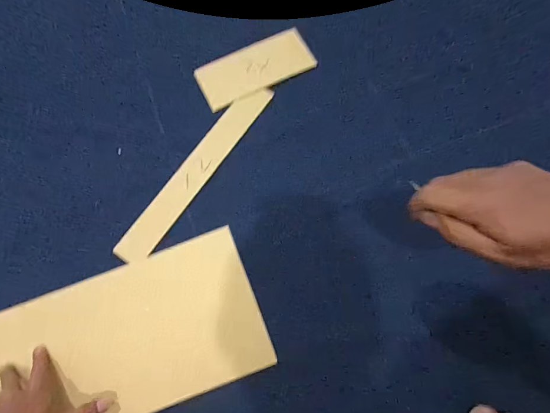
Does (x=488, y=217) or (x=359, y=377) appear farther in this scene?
(x=359, y=377)

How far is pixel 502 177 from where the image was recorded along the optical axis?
0.28 m

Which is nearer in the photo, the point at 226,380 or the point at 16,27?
the point at 226,380

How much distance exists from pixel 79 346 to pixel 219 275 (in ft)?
0.75

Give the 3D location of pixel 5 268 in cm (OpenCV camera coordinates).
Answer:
(-47.0, 10.7, 55.3)

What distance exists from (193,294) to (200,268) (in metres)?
0.04

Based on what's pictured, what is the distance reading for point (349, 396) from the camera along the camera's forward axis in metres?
0.50

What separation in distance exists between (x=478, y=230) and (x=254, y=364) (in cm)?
33.7

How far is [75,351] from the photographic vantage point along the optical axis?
1.555 ft

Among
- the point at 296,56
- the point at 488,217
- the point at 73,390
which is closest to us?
the point at 488,217

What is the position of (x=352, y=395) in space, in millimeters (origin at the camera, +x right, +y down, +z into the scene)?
(114, 282, 500)

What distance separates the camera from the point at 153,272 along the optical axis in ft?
1.67

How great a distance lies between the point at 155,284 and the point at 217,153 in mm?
236

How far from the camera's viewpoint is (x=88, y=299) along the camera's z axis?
0.49 m

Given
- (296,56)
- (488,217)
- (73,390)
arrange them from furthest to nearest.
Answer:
(296,56), (73,390), (488,217)

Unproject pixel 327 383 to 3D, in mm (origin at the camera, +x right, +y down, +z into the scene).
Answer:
(79, 271, 511)

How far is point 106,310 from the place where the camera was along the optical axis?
0.49 meters

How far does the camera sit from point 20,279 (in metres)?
0.57

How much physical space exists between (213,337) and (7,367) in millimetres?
293

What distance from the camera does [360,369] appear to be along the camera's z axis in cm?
50.9

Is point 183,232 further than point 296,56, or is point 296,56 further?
point 296,56

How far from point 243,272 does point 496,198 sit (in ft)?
1.11

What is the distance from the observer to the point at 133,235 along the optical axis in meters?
0.51
